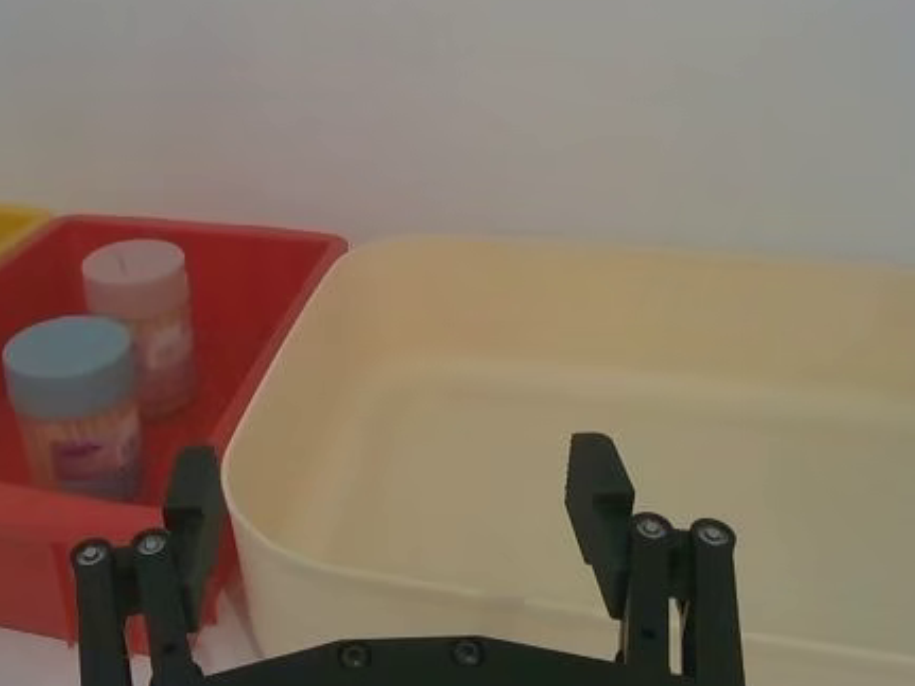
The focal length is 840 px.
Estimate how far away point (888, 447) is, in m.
0.377
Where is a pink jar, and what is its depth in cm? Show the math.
Pixel: (134, 277)
Edges: (132, 240), (147, 414)
Apparent size = sqrt((147 - 132)^2 + (414 - 240)^2) = 175 px
True size: about 8.5 cm
Depth = focal length * true size / apparent size = 840 * 8.5 / 175 = 40.8 cm
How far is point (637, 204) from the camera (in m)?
0.483
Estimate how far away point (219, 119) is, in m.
0.536
